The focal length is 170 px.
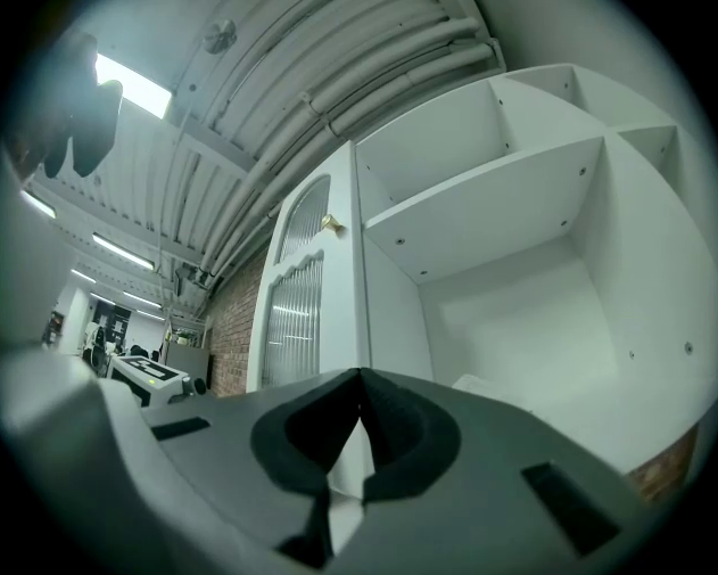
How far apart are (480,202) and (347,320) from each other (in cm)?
22.6

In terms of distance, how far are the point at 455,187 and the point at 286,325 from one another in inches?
12.26

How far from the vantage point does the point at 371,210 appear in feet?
0.953

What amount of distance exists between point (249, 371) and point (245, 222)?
142.0 centimetres

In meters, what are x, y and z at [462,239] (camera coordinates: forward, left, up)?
(0.252, -0.170, 0.079)

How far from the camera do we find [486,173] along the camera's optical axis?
5.84 inches

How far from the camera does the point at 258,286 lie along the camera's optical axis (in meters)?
1.224

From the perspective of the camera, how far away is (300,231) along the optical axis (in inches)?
13.68

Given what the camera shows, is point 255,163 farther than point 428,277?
Yes

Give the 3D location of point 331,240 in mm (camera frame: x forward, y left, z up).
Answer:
(243, 40, 68)

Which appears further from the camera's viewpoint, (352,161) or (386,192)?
(386,192)

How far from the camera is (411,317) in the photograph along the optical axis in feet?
0.979

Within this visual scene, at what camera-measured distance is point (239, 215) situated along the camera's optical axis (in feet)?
4.917

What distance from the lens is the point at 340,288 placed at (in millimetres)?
198

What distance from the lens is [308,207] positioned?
14.55 inches

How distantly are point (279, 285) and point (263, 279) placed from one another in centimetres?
8.1
